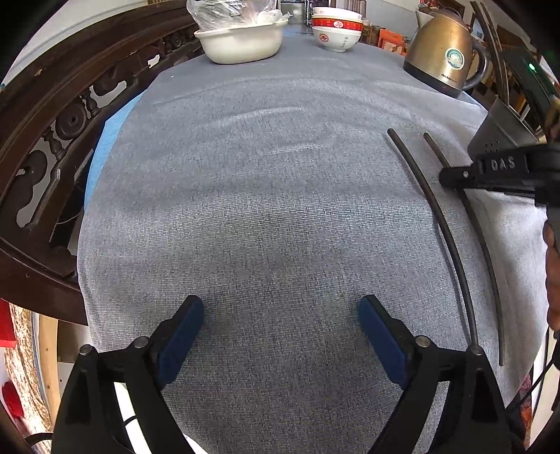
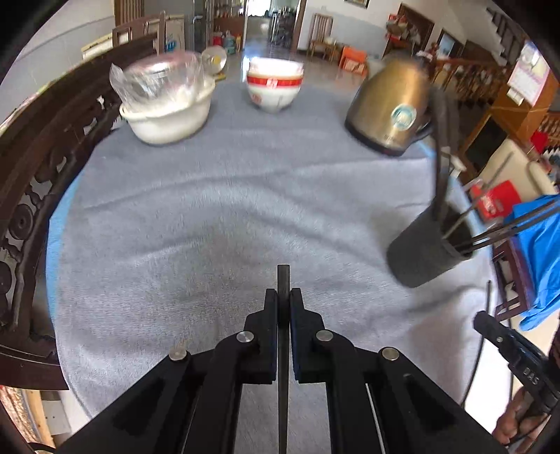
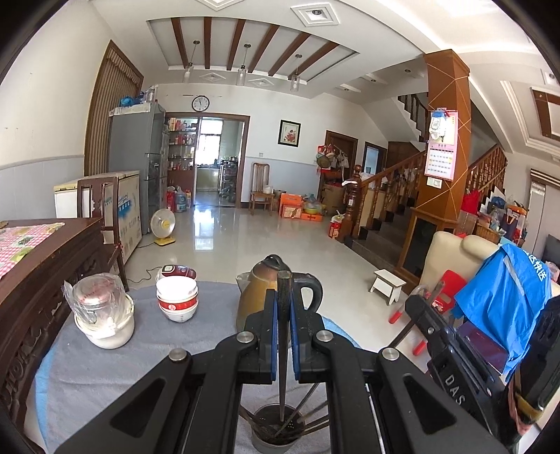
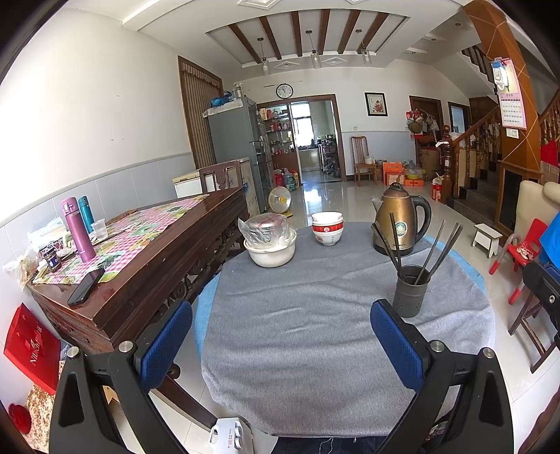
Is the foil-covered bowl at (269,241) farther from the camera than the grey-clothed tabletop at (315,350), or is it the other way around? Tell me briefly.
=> Looks like the foil-covered bowl.
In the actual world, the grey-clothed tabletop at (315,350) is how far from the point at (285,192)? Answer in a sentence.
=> I'd say 260.8 cm.
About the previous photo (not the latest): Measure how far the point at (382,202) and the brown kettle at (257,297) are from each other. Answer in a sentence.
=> It's about 324.4 cm.
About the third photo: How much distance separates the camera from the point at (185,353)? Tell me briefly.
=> Somewhere near 6.7 cm.
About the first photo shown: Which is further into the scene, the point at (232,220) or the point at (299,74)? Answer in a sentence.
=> The point at (299,74), it's more distant.
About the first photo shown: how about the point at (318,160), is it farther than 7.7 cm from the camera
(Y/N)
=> Y.
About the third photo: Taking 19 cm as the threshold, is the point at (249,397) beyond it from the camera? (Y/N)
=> Y.
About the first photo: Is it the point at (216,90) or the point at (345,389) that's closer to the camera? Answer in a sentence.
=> The point at (345,389) is nearer.
